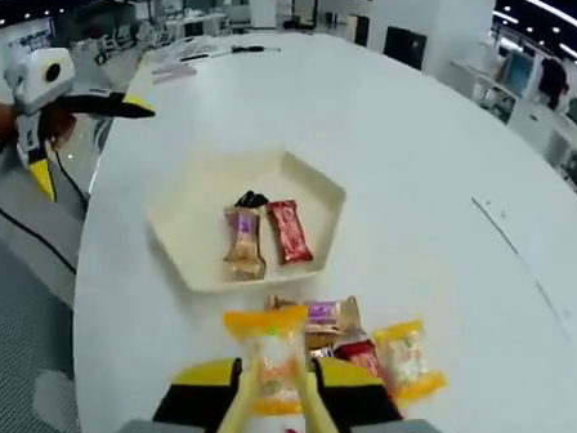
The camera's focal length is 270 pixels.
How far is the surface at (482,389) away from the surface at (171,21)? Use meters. 6.139 meters
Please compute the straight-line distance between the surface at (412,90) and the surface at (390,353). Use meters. 0.827 meters
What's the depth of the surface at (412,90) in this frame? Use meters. 0.748 meters
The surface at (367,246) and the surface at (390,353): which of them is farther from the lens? the surface at (367,246)
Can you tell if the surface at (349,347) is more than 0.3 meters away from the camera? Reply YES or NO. NO
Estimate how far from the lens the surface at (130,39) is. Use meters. 4.499 meters
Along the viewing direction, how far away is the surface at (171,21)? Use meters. 4.000 meters
